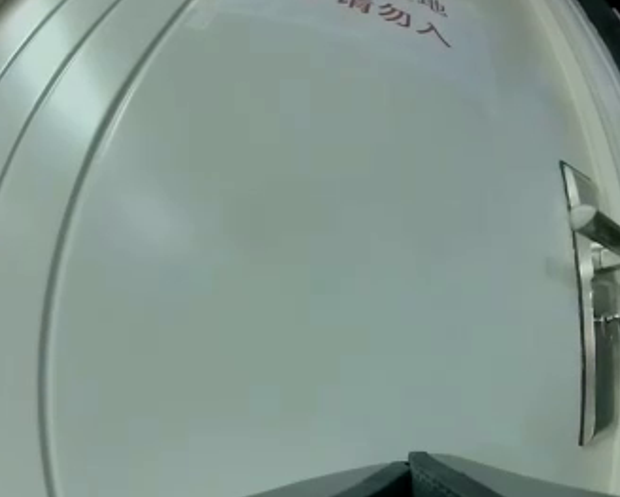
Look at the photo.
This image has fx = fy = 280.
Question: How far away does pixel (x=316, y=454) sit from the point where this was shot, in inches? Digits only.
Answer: 5.5

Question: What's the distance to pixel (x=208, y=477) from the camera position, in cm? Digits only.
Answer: 13.0

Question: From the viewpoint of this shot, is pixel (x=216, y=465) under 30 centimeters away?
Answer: Yes

